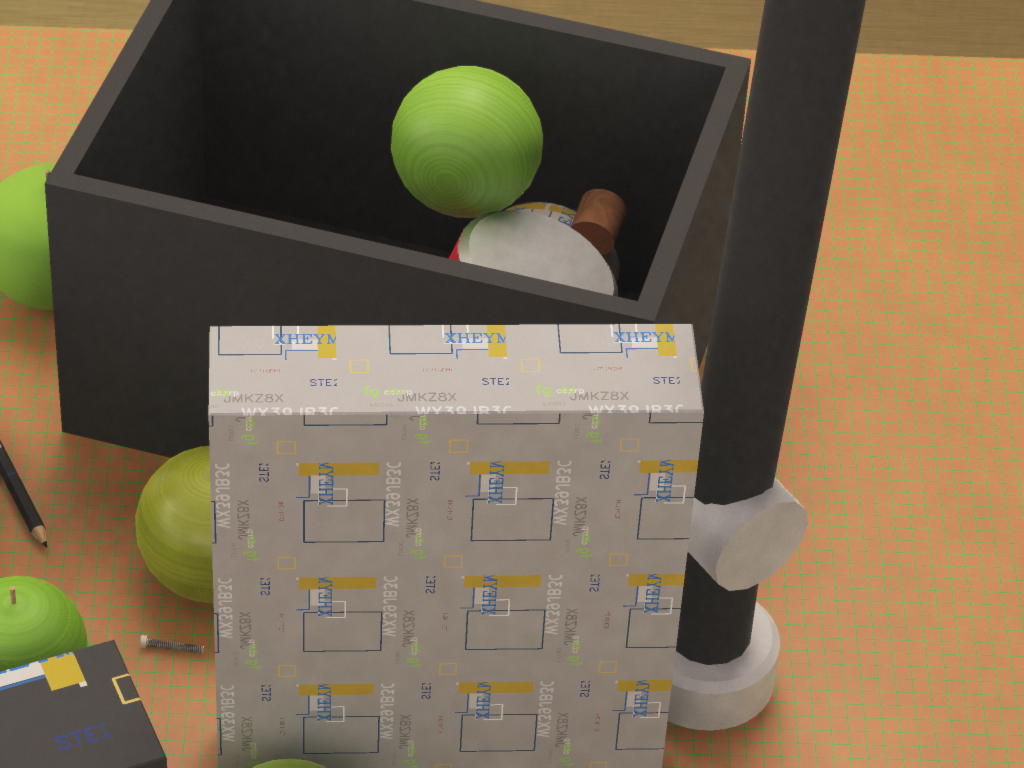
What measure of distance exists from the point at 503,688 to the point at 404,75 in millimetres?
390

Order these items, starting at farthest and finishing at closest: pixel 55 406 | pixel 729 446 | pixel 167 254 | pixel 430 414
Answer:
pixel 55 406, pixel 167 254, pixel 729 446, pixel 430 414

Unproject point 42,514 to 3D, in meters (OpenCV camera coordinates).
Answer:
(-0.234, 0.065, 1.715)

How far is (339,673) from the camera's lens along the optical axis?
4.984ft

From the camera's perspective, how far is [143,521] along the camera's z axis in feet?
5.40

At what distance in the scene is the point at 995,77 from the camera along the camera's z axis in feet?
6.53

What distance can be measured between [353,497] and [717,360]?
0.572 ft

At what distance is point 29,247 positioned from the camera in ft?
5.80

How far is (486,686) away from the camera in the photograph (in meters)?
1.53

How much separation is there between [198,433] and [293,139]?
0.634ft

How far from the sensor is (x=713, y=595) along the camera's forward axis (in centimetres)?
158.4

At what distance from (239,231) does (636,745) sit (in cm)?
30.6

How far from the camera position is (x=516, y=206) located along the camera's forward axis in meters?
1.79

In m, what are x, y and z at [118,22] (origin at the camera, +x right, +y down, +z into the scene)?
(-0.347, -0.318, 3.024)

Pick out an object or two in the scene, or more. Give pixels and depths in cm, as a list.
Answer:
- bolt (169, 645): 165.3 cm
- cylinder (600, 218): 174.9 cm

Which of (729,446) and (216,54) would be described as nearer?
(729,446)

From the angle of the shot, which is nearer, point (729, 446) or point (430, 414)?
point (430, 414)

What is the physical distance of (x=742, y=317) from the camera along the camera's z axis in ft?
4.81
